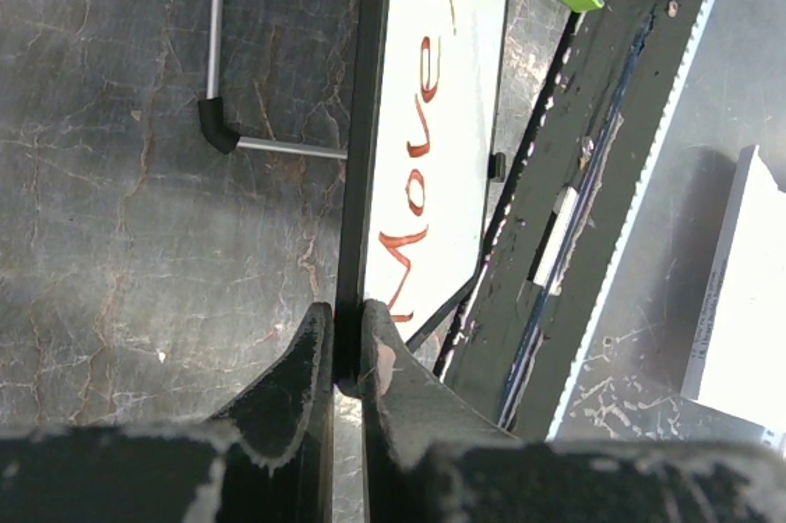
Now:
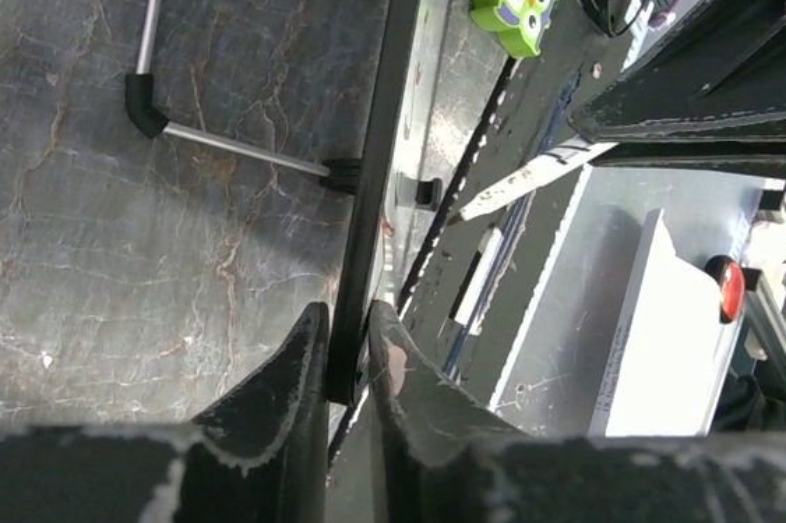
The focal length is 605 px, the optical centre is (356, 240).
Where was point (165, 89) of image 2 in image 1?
[234, 107]
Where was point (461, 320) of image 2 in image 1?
[540, 281]
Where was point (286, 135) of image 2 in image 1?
[349, 130]
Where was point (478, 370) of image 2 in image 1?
[560, 328]
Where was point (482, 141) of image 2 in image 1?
[549, 103]
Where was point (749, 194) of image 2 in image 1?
out of view
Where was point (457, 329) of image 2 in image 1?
[536, 291]
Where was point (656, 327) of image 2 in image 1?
[757, 267]
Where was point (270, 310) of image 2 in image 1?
hidden
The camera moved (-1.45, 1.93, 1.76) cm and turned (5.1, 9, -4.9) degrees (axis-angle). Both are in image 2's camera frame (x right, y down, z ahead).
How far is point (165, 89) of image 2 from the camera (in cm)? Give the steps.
Match in image 1: (234, 107)
Lens distortion: small
Without the rotation = (234, 107) rotated by (-5.1, -9, 4.9) degrees = (144, 144)
Disparity in y = 144 - 89 = 55 px
Pixels from centre = 144 - 240 = -96 px
Depth = (focal length * move down - pixels from centre * move ahead) / disparity = (605 * 1.93 - (-96) * 1.76) / 55 = (1167.65 - (-168.96)) / 55 = 1336.61 / 55 = 24.3 cm
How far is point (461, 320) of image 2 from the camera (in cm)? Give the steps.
Match in image 1: (540, 281)
Lens distortion: small
Without the rotation = (540, 281) rotated by (-5.1, -9, 4.9) degrees = (435, 345)
Disparity in x = 435 - 461 = -26 px
Pixels from centre = 435 - 356 = 79 px
Depth = (focal length * move right - pixels from centre * move ahead) / disparity = (605 * (-1.45) - 79 * 1.76) / (-26) = (-877.25 - 139.04) / (-26) = -1016.29 / (-26) = 39.1 cm
